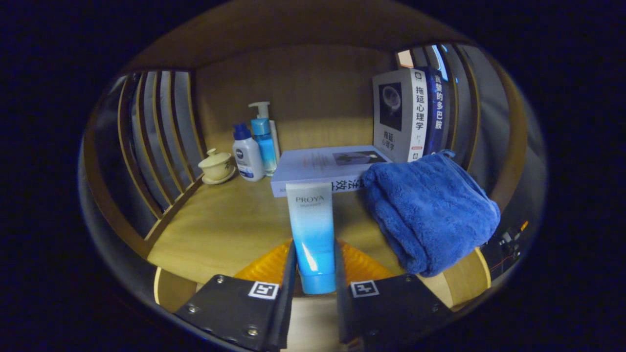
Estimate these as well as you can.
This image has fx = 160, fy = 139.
### Of the two, the point at (370, 276) and the point at (307, 172), which one is farther back?
The point at (307, 172) is further.

### Can you tell how far the point at (367, 96) is from the camera? (Unit: inches) A rough figure will do.
Close to 13 inches.

### Guess how far the point at (417, 200) is from the lens. (Unit: inches) A rough figure will do.
Roughly 6 inches from the viewpoint.

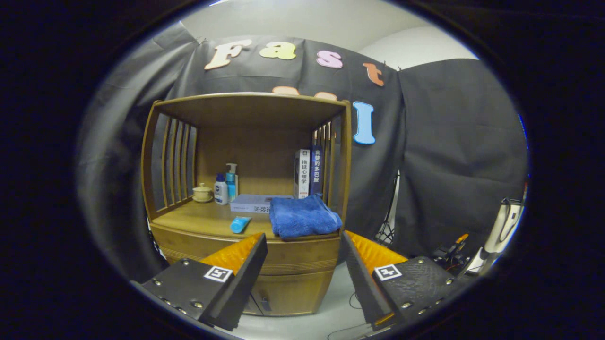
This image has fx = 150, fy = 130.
### Of the two, the point at (341, 194) and the point at (363, 210), which one is farther back?
The point at (363, 210) is further.

### Can you tell how far the point at (293, 219) is from the camera? (Unit: inches) A rough figure will do.
Close to 13 inches.

### Guess how far the point at (420, 252) is from the lens. (Unit: inches) A rough figure will do.
Roughly 29 inches from the viewpoint.

